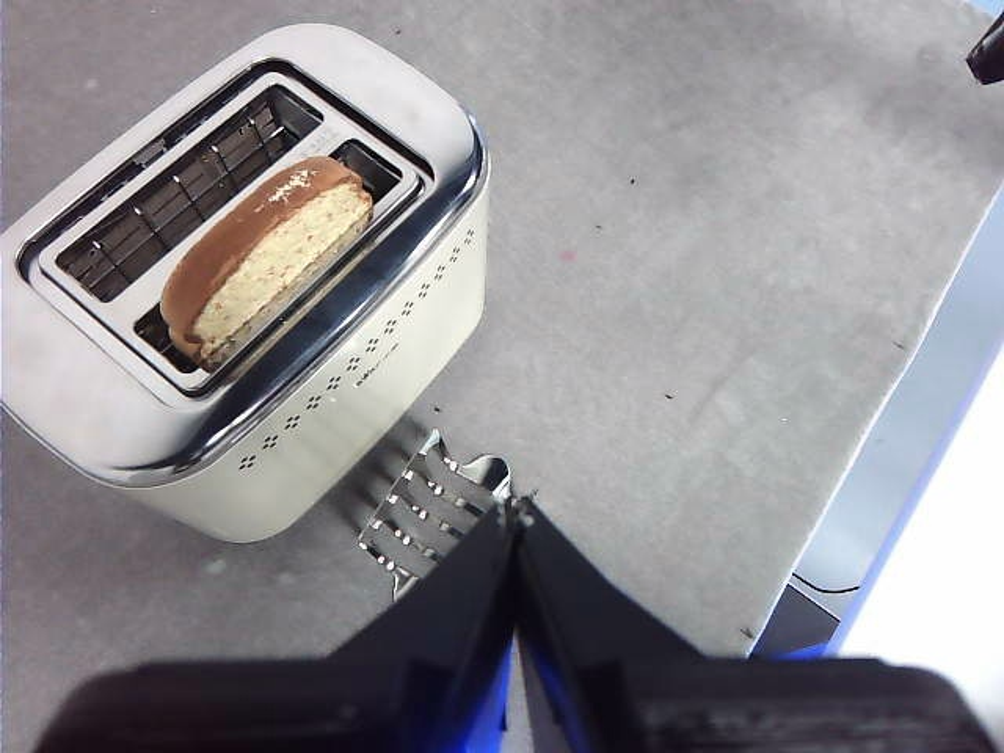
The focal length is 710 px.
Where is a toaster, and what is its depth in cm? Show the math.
Position in the image: (316, 425)
Edges: (66, 461), (439, 88)
Span in pixels = √((439 − 66)² + (461 − 88)²) = 528 px
Real span ≈ 25.0 cm
Distance = focal length × real span / span in pixels = 710 × 25.0 / 528 = 33.6 cm
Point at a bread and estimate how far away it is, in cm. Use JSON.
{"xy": [269, 259], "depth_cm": 29.2}
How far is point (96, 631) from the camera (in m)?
0.435
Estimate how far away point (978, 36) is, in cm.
65.5
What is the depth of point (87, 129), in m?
0.565
